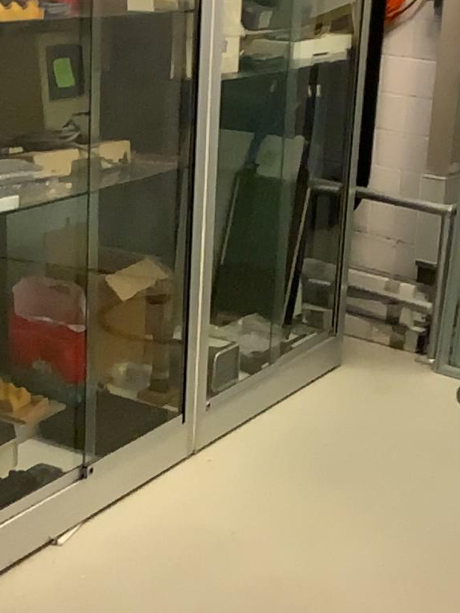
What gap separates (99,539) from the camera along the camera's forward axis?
3266 mm

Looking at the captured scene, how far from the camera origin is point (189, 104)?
12.2ft

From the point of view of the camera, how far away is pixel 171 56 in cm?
365

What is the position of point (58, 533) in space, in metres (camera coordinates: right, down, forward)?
(-0.44, 0.58, 3.25)

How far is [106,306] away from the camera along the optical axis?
378 centimetres

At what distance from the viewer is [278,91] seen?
4.43 meters

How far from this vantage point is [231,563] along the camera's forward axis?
3180 mm

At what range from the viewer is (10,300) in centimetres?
358

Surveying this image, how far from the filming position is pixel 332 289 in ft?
16.4

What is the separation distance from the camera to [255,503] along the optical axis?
3500 millimetres
